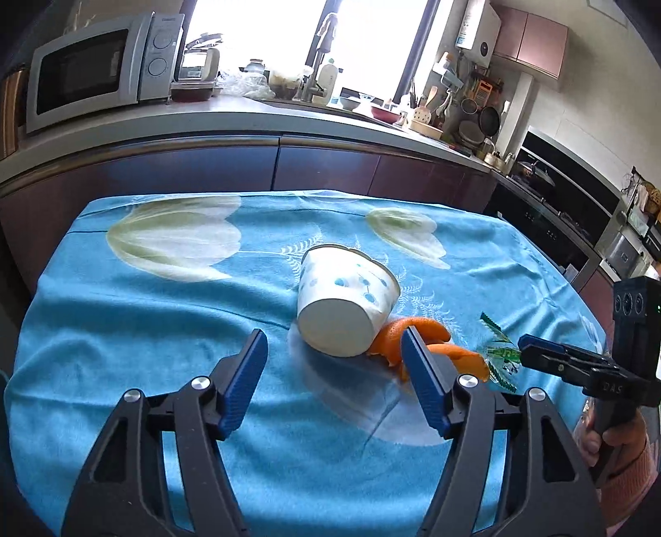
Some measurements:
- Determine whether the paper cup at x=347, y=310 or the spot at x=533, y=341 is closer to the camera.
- The paper cup at x=347, y=310
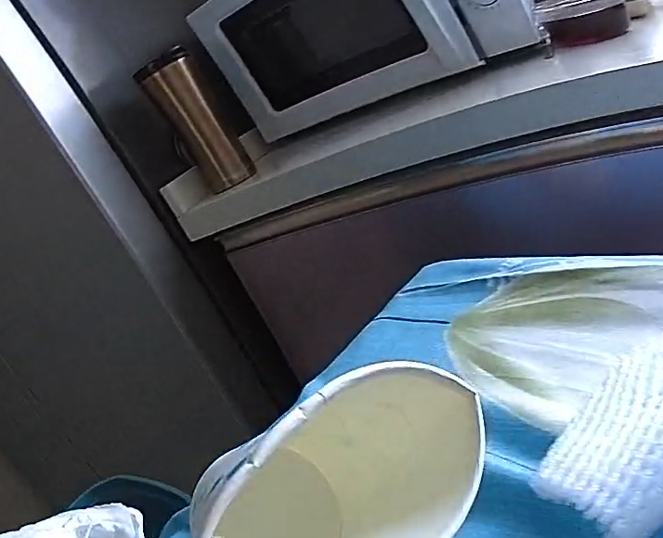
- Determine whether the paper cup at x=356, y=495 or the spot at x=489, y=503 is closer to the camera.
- The paper cup at x=356, y=495
